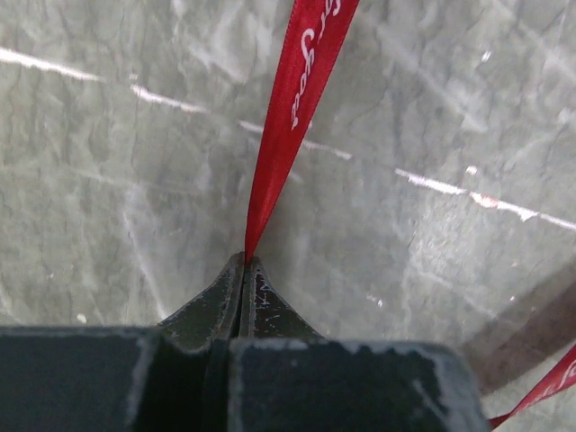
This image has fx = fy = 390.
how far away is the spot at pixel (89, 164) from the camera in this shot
15 cm.
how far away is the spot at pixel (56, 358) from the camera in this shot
3 cm.
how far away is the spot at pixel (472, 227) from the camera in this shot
14 cm.
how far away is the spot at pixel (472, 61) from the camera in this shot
13 cm.
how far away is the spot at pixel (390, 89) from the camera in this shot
13 cm.
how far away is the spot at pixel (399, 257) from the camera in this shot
15 cm.
